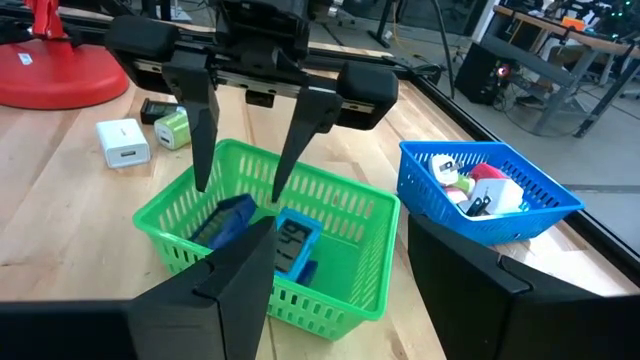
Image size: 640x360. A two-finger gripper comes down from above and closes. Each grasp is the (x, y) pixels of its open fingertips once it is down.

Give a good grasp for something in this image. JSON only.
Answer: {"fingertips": [[95, 154], [150, 145]]}

